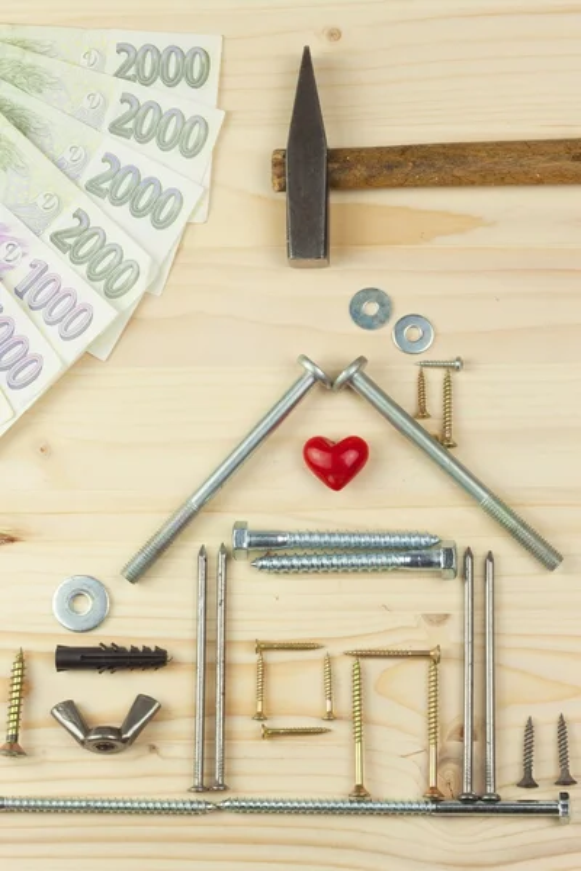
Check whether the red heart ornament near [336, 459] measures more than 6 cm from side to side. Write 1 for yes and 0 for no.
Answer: 0
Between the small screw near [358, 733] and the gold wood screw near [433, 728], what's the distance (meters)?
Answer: Roughly 0.036 m.
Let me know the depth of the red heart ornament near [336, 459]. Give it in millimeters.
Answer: Looks like 832 mm.
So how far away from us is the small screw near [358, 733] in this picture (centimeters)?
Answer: About 82.4 cm.
